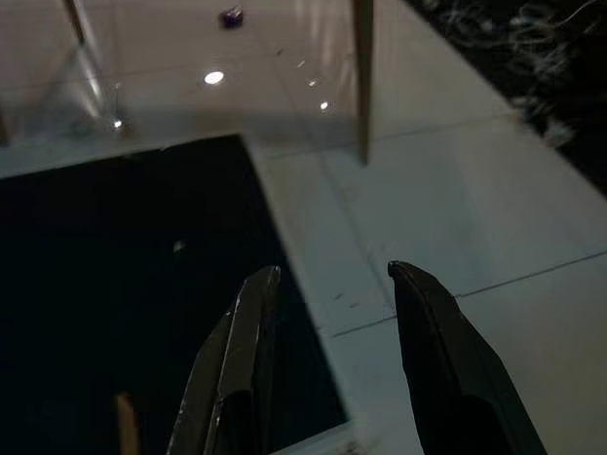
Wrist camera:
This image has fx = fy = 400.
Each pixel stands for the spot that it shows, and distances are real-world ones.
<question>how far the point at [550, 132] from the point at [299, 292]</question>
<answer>About 39.2 inches.</answer>
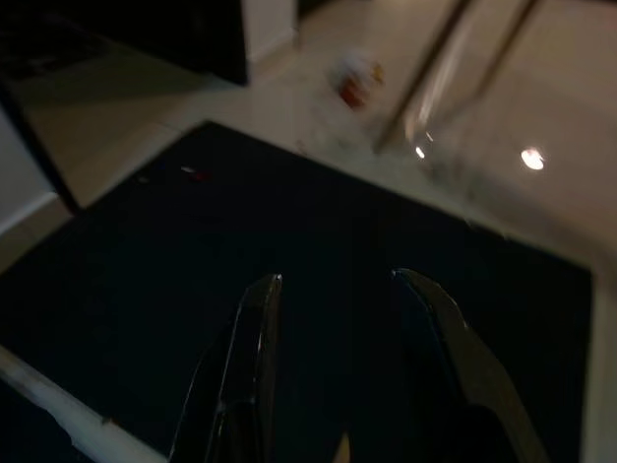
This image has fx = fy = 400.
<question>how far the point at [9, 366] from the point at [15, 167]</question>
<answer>About 16.8 inches.</answer>
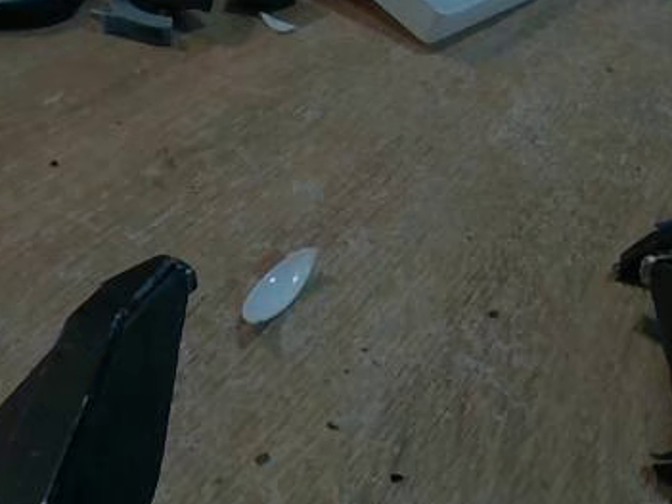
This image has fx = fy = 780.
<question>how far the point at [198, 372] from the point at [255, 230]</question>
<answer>About 2.4 inches.</answer>
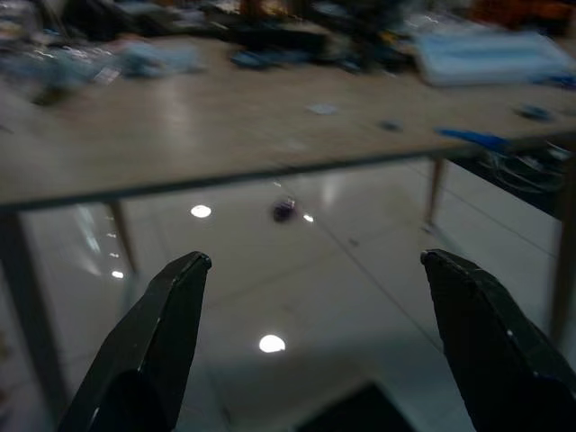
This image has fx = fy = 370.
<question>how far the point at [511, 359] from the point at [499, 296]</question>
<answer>About 0.5 inches.</answer>
